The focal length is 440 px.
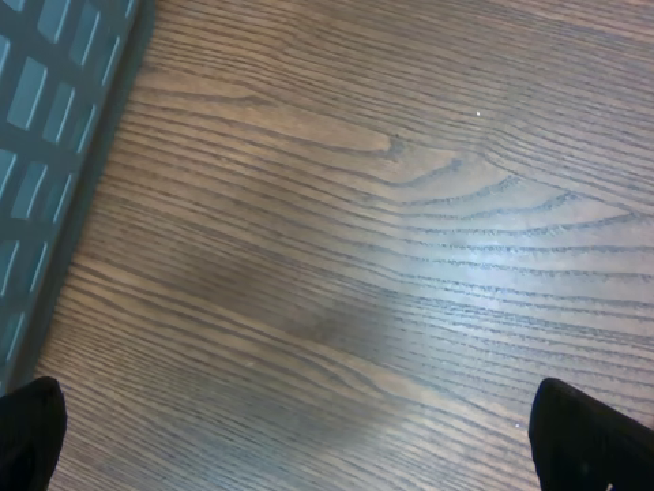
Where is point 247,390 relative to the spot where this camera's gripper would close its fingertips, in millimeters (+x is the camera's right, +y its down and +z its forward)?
(-37, 48, 152)

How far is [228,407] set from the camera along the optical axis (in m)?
0.25

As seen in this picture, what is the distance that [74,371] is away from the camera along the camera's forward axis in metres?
0.25

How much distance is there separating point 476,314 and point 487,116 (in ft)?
0.36

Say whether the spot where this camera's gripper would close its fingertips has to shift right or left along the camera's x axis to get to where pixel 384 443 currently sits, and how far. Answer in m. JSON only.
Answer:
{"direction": "right", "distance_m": 0.040}

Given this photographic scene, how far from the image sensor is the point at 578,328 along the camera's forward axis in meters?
0.25

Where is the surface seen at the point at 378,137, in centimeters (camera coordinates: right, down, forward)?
(2.8, -6.1, 25.5)

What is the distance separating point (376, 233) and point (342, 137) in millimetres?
59

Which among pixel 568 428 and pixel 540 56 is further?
pixel 540 56

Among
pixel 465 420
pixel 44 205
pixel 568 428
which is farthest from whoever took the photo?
pixel 465 420

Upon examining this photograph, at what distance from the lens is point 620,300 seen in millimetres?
247

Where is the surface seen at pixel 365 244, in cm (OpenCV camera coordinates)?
(2.1, 0.0, 25.1)

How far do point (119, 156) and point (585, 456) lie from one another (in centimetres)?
26.2

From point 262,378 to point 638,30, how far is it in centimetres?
28.3

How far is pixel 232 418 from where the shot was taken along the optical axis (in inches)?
9.69

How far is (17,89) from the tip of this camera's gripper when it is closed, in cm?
15.4

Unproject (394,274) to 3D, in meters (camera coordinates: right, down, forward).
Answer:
(0.037, 0.016, 0.249)

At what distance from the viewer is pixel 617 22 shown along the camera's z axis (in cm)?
25.6

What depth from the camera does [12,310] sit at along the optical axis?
0.20 metres

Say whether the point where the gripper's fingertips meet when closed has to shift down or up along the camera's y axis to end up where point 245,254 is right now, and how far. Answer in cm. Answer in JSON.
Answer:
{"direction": "up", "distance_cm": 2.9}

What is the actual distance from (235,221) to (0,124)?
0.408 feet

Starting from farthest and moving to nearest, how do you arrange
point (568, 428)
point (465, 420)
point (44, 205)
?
point (465, 420)
point (44, 205)
point (568, 428)

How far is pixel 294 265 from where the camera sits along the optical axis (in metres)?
0.25

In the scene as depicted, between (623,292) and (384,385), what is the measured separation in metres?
0.14

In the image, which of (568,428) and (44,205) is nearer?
(568,428)

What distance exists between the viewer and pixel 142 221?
0.834 ft
